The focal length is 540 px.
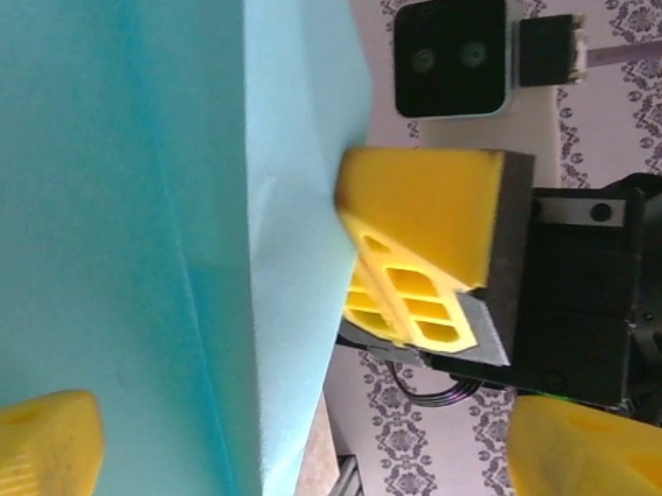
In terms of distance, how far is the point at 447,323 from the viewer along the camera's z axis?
13.4 centimetres

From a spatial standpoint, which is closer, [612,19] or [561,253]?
[561,253]

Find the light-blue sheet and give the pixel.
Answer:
(49, 166)

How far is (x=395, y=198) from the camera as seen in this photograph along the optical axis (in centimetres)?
11.5

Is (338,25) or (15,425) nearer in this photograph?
(15,425)

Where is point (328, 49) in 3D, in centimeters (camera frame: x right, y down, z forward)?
(0.0, -3.8, 10.2)

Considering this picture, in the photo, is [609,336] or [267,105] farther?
[609,336]

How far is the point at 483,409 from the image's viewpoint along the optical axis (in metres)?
0.72

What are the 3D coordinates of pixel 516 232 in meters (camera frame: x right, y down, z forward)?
(0.046, -0.004, 0.136)

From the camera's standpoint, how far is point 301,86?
9.7cm

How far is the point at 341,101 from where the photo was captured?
0.359 ft

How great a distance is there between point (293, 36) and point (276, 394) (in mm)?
73

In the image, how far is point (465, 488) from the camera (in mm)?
733

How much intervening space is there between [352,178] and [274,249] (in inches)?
0.94

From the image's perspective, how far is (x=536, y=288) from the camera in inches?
6.49

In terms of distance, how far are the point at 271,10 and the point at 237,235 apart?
0.04 meters

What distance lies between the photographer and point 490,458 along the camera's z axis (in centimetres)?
72.3

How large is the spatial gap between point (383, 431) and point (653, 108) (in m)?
0.53
